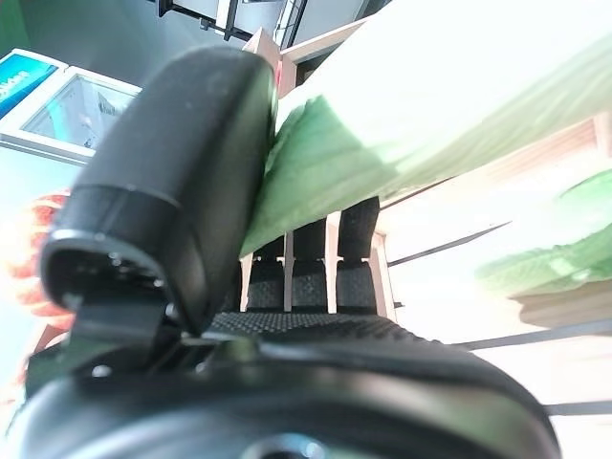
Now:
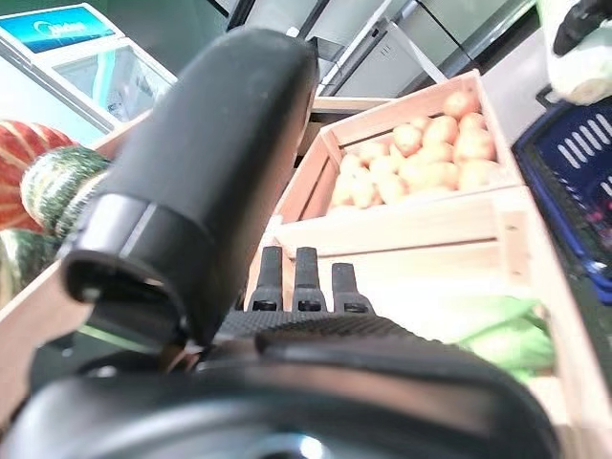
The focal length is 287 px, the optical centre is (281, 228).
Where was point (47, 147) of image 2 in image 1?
hidden
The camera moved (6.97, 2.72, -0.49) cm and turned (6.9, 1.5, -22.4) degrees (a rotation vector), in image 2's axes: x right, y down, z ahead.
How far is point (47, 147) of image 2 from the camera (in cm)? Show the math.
Match in image 1: hidden, so can't triangulate
Depth by eye: about 33.1 cm
